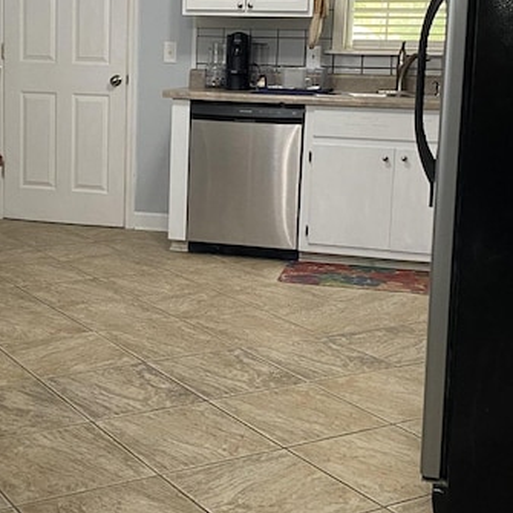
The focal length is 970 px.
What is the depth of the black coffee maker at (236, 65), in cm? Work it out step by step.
Edge pixels: (239, 31), (237, 91)
True span ≈ 34.6 cm
Apparent span = √((239 − 237)² + (91 − 31)²) = 60 px
Depth = focal length × true span / apparent span = 970 × 34.6 / 60 = 559.4 cm
